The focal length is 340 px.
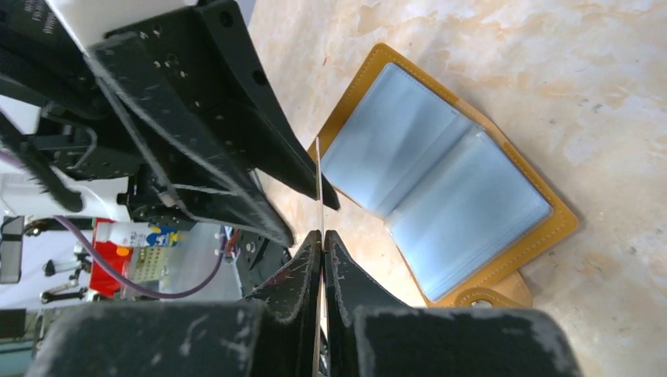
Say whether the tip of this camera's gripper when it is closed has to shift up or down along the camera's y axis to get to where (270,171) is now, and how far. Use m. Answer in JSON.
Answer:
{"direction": "up", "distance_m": 0.032}

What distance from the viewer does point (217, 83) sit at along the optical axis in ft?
0.595

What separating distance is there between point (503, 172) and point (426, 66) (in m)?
0.107

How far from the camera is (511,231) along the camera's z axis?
17.5 centimetres

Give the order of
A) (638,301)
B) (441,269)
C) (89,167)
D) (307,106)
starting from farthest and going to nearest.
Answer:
(307,106) → (89,167) → (441,269) → (638,301)

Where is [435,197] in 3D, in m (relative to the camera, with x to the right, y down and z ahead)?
(0.064, 0.004, 0.216)

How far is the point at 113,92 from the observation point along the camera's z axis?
0.148 meters

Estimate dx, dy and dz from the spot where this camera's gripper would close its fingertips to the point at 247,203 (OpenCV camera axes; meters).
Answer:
(-0.038, -0.014, 0.015)

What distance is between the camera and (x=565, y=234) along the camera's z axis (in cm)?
15.8

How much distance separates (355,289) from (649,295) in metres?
0.137

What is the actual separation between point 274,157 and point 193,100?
0.051 m

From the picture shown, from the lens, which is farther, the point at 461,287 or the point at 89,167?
the point at 89,167

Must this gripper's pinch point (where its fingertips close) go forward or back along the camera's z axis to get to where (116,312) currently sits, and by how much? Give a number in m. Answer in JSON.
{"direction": "back", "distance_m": 0.116}

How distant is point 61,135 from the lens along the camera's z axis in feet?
0.842

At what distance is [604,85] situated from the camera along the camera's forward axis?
15.8 centimetres

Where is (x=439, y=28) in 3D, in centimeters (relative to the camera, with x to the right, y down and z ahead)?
(7.5, -11.6, 24.1)

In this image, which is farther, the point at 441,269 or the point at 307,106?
the point at 307,106

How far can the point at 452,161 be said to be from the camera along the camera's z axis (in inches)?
8.19

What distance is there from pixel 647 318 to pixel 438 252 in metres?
0.097

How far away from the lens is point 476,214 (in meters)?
0.192

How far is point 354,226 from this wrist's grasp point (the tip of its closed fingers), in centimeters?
14.8

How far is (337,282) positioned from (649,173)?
14.6 centimetres

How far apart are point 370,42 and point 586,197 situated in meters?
0.216

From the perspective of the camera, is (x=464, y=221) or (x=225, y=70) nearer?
(x=225, y=70)

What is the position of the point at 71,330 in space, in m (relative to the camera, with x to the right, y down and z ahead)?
(-0.025, 0.013, 0.032)

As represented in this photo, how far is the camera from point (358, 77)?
0.210 m

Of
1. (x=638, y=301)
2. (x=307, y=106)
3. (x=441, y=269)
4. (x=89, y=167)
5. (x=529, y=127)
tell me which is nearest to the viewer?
(x=638, y=301)
